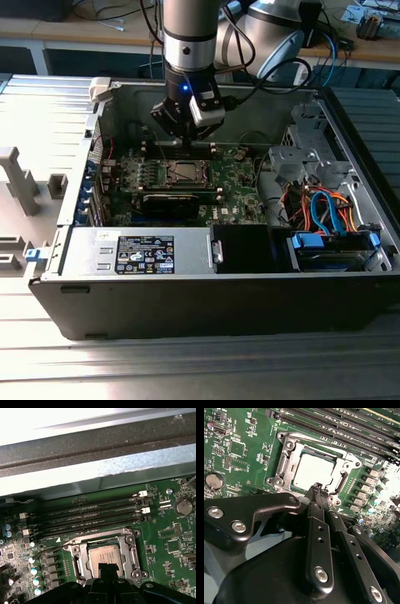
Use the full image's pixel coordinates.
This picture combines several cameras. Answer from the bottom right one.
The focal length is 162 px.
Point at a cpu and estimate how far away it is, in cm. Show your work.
Position in the image: (314, 472)
Edge pixels: (297, 468), (331, 480)
Size in the image = √((331 − 297)² + (480 − 468)²) = 36 px
True size ≈ 4.4 cm
Distance = focal length × true size ÷ size in the image = 162 × 4.4 ÷ 36 = 19.8 cm
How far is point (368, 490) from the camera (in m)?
0.209
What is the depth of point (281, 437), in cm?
17.9
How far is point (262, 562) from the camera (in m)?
0.067
